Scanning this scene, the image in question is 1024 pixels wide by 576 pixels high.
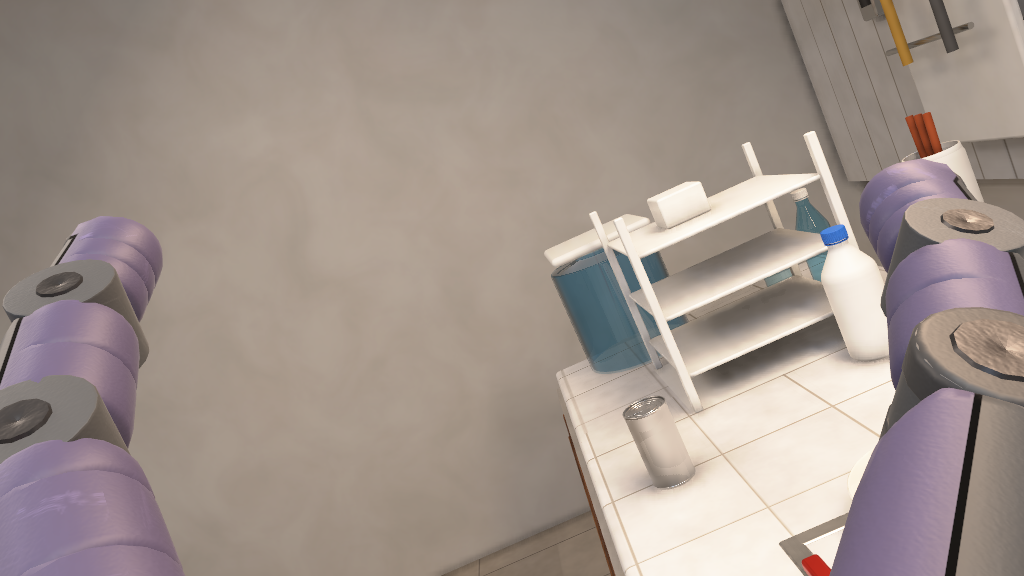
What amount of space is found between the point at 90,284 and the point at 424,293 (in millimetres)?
2791

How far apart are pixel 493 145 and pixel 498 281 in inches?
21.30

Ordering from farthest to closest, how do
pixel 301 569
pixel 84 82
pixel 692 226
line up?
1. pixel 301 569
2. pixel 84 82
3. pixel 692 226

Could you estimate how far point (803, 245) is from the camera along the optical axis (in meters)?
1.294

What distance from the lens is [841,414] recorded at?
1.035 meters

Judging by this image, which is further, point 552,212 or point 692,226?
point 552,212

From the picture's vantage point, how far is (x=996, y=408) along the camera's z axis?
0.075 metres

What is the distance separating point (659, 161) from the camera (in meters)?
2.841

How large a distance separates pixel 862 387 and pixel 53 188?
2930mm

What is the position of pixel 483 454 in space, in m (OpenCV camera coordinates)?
(-0.119, 0.698, 2.990)

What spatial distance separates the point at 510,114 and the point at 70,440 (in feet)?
9.201

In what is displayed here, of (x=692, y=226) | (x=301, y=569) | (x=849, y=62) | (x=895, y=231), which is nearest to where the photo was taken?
(x=895, y=231)

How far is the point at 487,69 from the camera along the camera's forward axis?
2.772 m

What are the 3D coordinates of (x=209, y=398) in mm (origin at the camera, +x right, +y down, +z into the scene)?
(-1239, 452, 2922)

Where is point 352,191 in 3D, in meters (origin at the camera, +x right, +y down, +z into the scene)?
(-0.631, -0.382, 2.822)

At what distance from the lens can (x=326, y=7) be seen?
8.930 ft

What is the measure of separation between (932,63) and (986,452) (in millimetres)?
2201

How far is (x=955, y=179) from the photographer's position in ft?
0.407

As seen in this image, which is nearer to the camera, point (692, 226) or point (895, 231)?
point (895, 231)

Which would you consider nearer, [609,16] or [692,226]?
[692,226]

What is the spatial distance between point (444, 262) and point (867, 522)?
2822 mm

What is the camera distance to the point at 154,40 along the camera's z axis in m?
2.720

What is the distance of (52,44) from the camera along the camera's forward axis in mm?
2712
